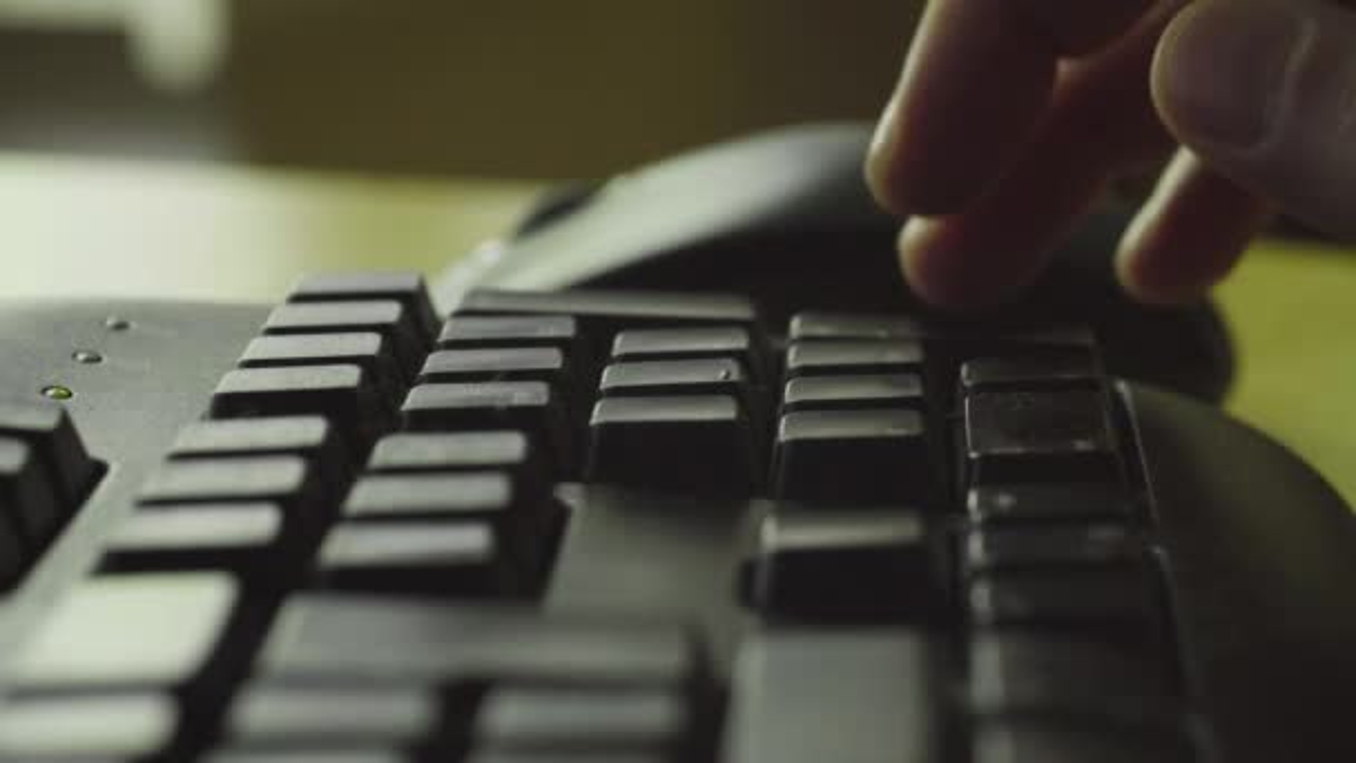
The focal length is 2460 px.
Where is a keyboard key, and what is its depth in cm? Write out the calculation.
Position in the image: (469, 643)
Endpoints: (268, 639), (696, 657)
Span in pixels = sqrt((696 - 268)**2 + (657 - 639)**2) = 428 px
Physical span ~ 3.9 cm
Distance = focal length * physical span / span in pixels = 2460 * 3.9 / 428 = 22.4 cm
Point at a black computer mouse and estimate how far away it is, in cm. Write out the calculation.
Position in the image: (815, 250)
Endpoints: (540, 204), (1223, 324)
Span in pixels = sqrt((1223 - 540)**2 + (324 - 204)**2) = 693 px
Physical span ~ 9.4 cm
Distance = focal length * physical span / span in pixels = 2460 * 9.4 / 693 = 33.4 cm
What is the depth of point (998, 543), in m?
0.238
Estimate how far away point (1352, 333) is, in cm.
37.4
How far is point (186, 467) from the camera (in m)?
0.246
